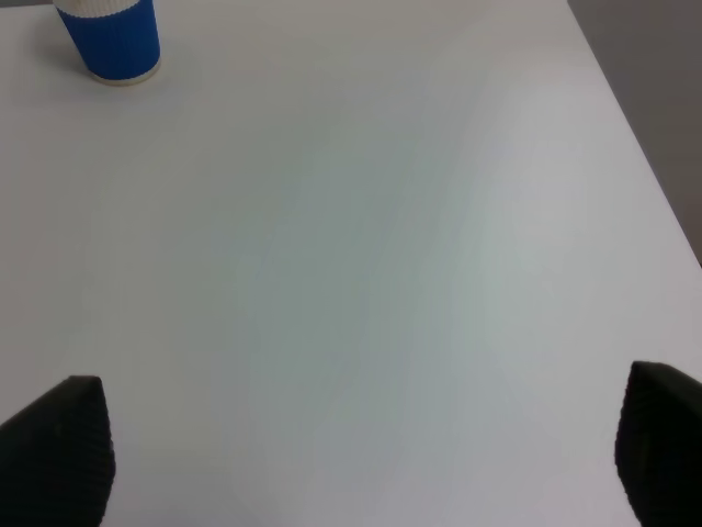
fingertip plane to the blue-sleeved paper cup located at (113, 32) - 392 mm.
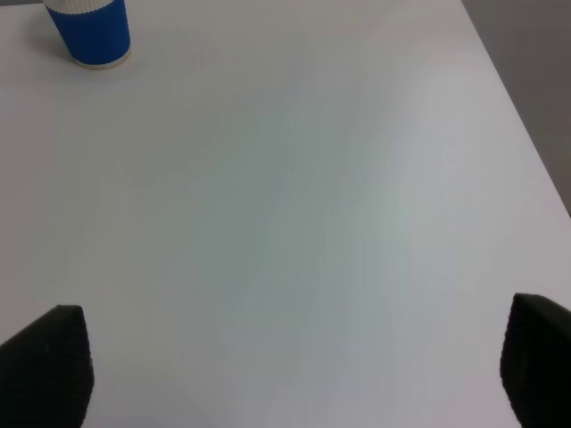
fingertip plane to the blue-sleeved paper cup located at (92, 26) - 393 mm.
